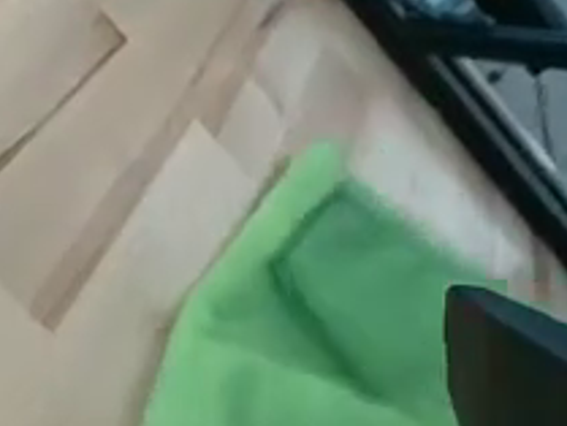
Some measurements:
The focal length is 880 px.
lens-to-surface at (12, 356) distance: 9 inches
the surface at (215, 373) → the surface at (557, 378) length: 9 inches
the surface at (240, 318) distance from lens: 13 inches
lens-to-surface at (115, 101) distance: 13 inches
range offset the surface at (375, 99) behind the surface at (557, 378): 19 inches
which farther the surface at (215, 373) or the surface at (69, 367): The surface at (215, 373)
